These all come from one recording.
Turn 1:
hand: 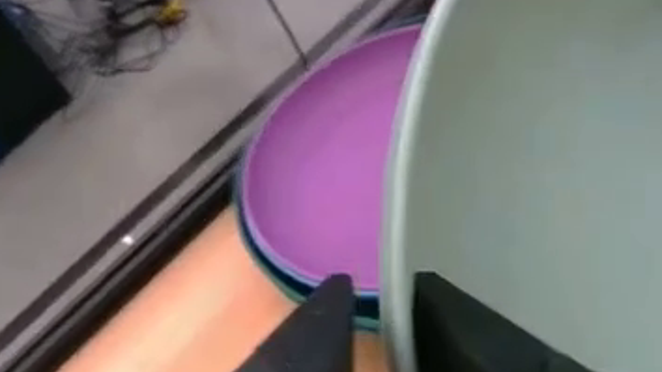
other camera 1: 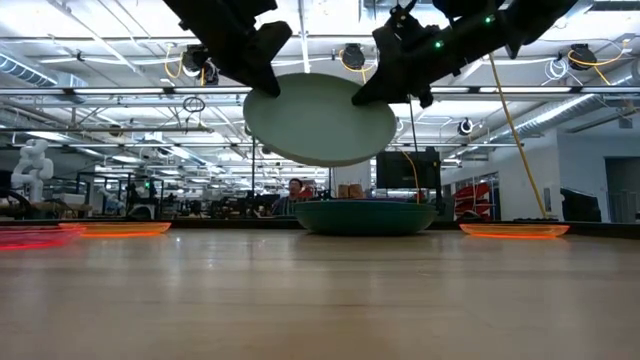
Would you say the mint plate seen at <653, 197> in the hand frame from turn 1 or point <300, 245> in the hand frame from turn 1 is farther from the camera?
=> Point <300, 245> in the hand frame from turn 1 lies farther out.
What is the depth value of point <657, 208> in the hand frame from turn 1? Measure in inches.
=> 6 inches, roughly.
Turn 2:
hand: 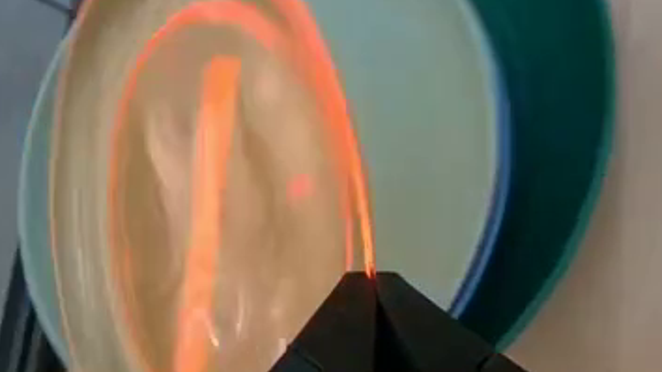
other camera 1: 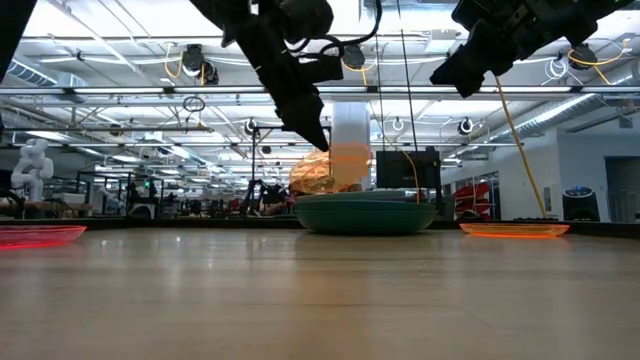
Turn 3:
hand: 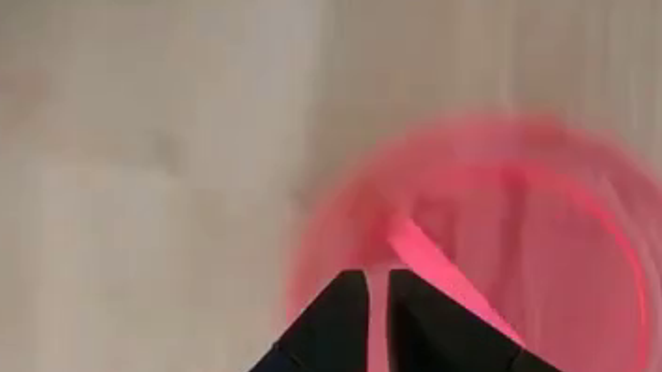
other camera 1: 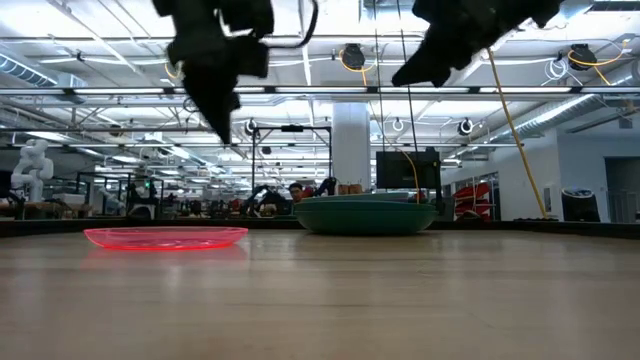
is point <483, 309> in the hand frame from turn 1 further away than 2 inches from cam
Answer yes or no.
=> yes
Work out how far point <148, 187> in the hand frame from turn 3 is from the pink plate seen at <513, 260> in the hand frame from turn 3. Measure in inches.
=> I get 5 inches.
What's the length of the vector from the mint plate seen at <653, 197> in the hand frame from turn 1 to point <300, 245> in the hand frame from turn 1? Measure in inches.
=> About 8 inches, straight-line.
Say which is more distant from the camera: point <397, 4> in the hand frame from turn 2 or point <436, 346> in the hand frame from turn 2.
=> Point <397, 4> in the hand frame from turn 2 is further.
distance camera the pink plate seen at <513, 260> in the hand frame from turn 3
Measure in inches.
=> 9 inches from the camera.
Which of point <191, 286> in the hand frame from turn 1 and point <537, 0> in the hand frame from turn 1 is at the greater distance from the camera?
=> Point <191, 286> in the hand frame from turn 1 is the farther one.
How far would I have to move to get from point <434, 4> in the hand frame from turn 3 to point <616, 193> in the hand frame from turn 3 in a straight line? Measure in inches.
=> roughly 4 inches
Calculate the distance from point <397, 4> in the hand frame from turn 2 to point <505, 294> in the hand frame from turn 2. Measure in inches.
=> About 4 inches, straight-line.
